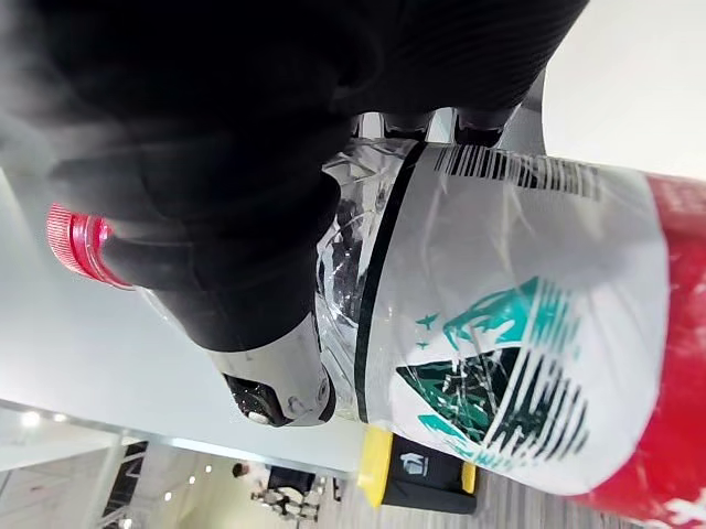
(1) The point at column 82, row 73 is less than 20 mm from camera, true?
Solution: no
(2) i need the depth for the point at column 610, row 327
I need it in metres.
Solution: The distance from the camera to the point at column 610, row 327 is 0.066 m.
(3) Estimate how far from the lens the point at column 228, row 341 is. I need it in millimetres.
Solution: The distance from the camera to the point at column 228, row 341 is 62 mm.
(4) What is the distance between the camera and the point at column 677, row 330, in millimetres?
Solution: The point at column 677, row 330 is at a depth of 61 mm.
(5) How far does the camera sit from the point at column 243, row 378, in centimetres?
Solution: From the lens, the point at column 243, row 378 is about 7.0 cm away.
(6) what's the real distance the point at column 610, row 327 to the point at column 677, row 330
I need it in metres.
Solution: The 3D distance between the point at column 610, row 327 and the point at column 677, row 330 comes to 0.010 m.
